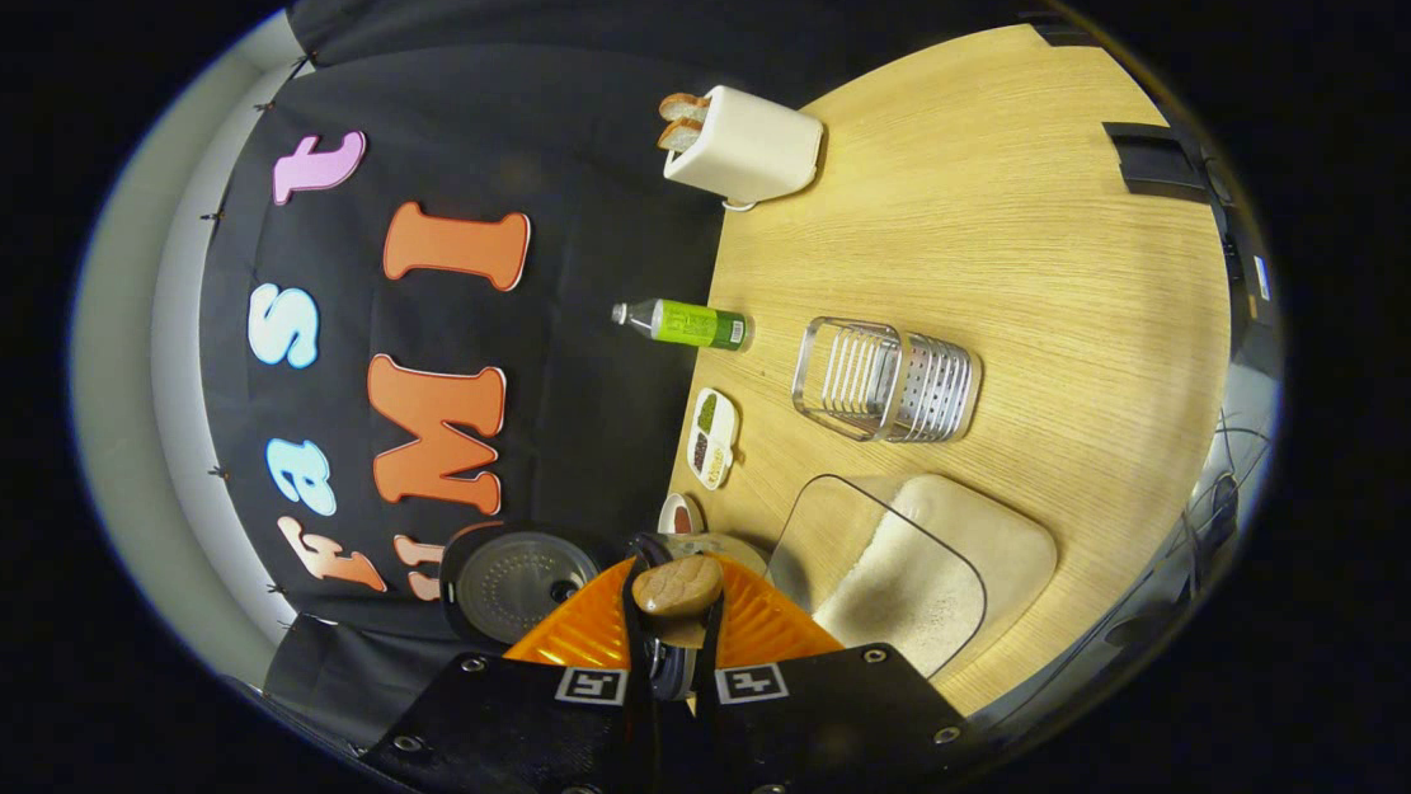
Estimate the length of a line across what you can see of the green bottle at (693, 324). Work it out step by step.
Actual span ≈ 20.3 cm
Edges: (612, 313), (750, 332)
Span in pixels = √((750 − 612)² + (332 − 313)²) = 139 px
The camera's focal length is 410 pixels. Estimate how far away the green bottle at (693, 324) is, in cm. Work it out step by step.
Depth = focal length × actual span / span in pixels = 410 × 20.3 / 139 = 59.9 cm
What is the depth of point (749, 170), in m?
0.41
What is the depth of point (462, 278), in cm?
71.0
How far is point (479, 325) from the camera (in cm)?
73.7
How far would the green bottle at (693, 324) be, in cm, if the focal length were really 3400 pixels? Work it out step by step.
Depth = focal length × actual span / span in pixels = 3400 × 20.3 / 139 = 496.5 cm
